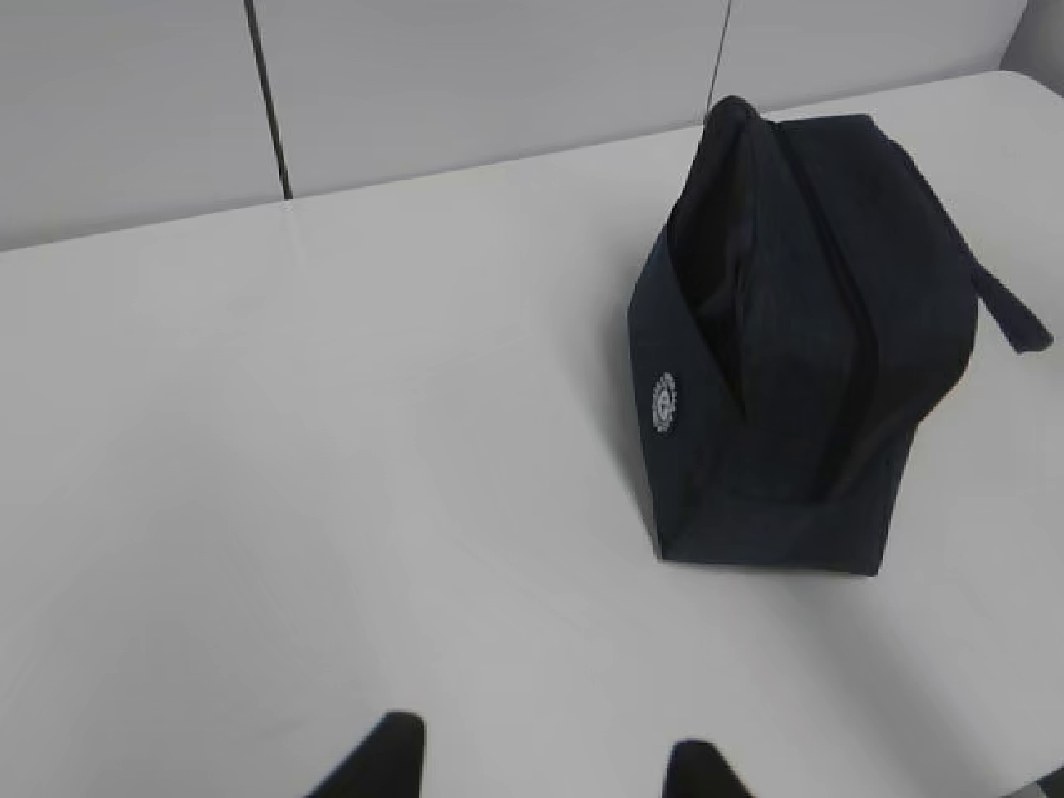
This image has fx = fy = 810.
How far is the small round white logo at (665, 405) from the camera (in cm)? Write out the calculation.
True size ≈ 3.1 cm
Opposite edges: (665, 373), (665, 433)
Size in the image = 433 - 373 = 60 px
Depth = focal length · true size / size in the image = 810 · 3.1 / 60 = 41.9 cm
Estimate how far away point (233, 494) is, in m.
0.444
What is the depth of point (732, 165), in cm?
38.8
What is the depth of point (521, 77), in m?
0.605
